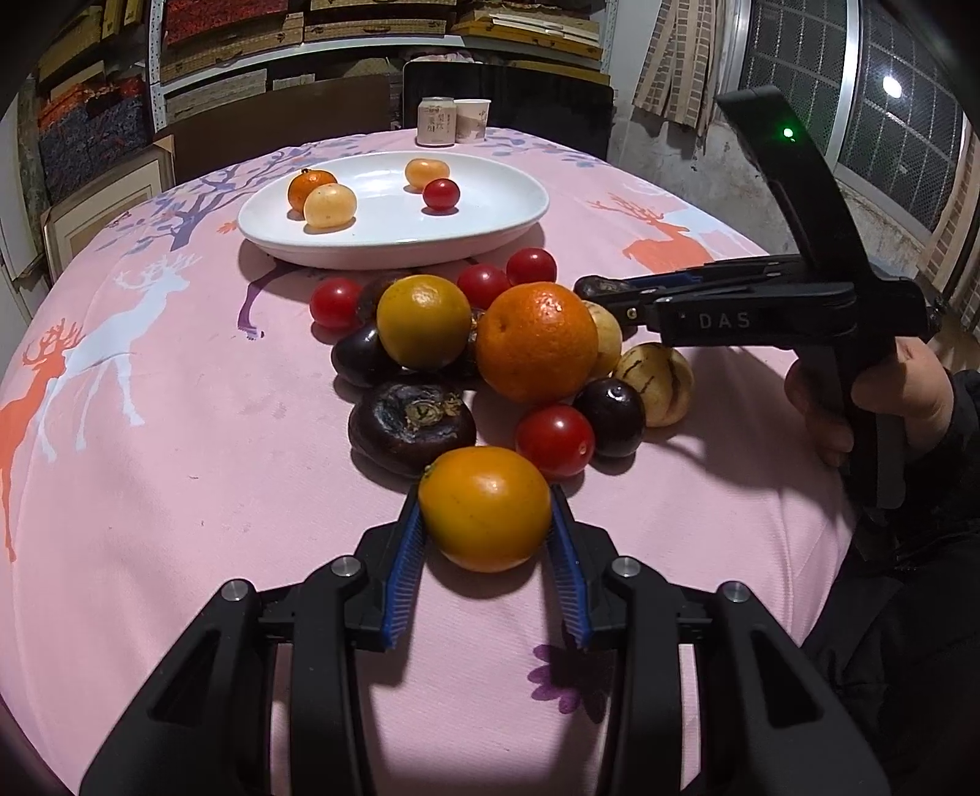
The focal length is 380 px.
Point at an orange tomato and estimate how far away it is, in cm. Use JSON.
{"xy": [486, 507], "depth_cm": 9.4}
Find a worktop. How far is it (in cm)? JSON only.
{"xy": [184, 490], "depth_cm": 11.6}
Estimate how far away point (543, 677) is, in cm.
8.8
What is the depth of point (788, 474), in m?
0.147
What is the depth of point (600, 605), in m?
0.066
